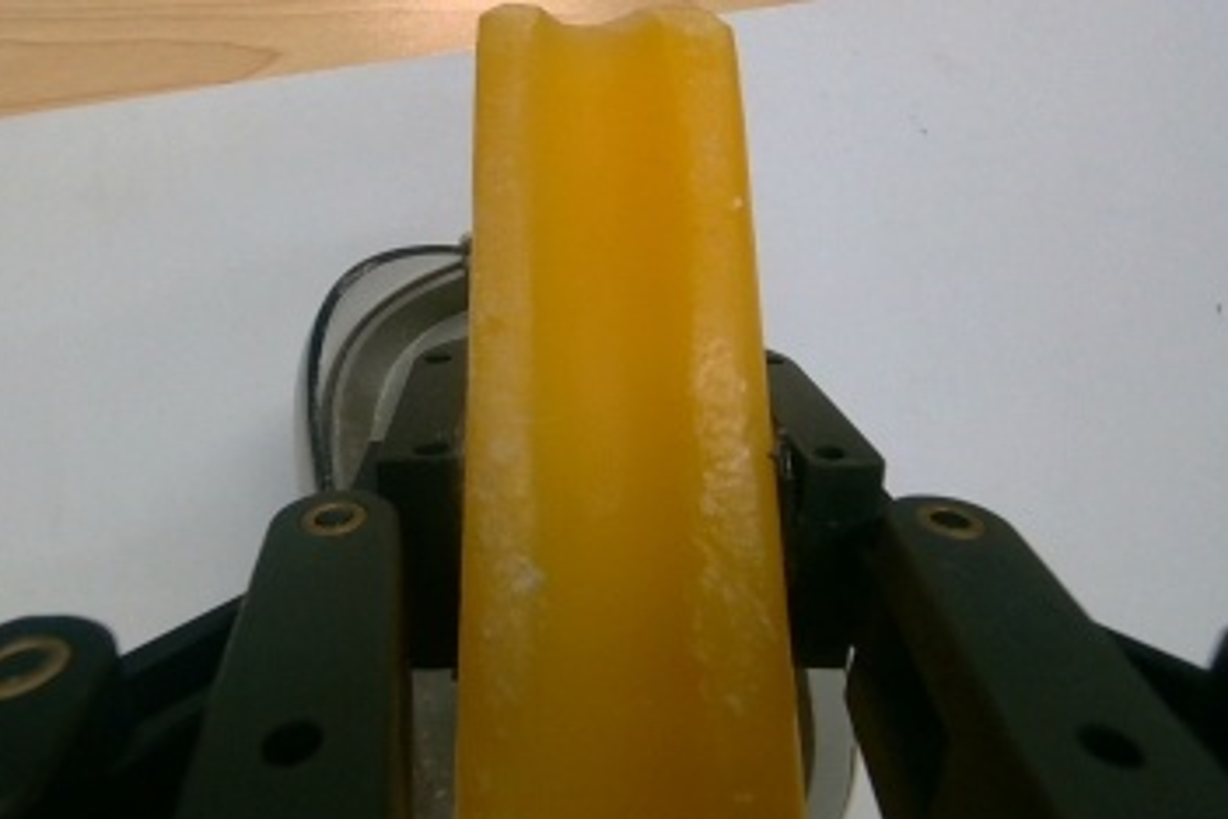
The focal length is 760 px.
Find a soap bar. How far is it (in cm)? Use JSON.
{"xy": [627, 684], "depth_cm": 7.2}
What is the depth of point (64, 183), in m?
0.19
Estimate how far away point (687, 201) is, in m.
0.09
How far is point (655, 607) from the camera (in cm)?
7.4
